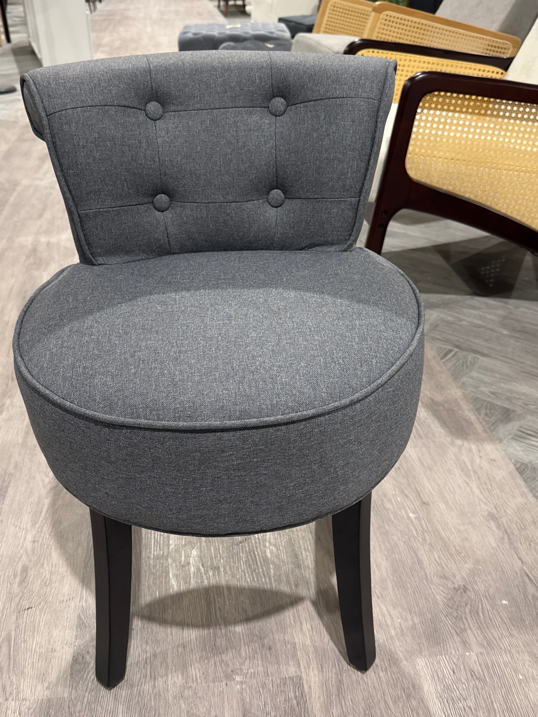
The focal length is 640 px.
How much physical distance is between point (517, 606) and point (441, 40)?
7.83 feet

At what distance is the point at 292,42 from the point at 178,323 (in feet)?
10.6

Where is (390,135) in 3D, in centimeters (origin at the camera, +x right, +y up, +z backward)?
(34, 62, -181)

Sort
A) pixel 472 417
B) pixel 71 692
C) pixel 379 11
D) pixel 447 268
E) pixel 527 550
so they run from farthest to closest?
pixel 379 11, pixel 447 268, pixel 472 417, pixel 527 550, pixel 71 692

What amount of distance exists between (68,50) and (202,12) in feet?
16.6

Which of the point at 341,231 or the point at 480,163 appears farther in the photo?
the point at 480,163

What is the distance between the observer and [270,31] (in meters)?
3.78

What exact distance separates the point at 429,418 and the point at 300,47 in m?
2.24

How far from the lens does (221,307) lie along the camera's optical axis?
82cm

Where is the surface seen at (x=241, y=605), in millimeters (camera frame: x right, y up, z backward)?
(-46, -402, -1032)

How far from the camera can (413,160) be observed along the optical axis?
171cm

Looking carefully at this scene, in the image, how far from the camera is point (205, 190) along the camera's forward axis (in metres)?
0.98

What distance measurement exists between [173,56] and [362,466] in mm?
658

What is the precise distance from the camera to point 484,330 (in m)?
1.81

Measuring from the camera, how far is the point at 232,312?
806 mm

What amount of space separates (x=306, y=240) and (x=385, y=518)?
54 cm

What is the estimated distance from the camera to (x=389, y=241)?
92.7 inches

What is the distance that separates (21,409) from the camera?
147cm

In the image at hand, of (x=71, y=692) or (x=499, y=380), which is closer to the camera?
(x=71, y=692)

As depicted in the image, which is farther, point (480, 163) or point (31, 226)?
point (31, 226)

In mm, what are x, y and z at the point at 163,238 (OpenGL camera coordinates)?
(-167, 189, -1006)

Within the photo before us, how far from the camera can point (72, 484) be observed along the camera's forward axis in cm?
76

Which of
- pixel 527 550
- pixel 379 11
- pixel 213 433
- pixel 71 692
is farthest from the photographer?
pixel 379 11
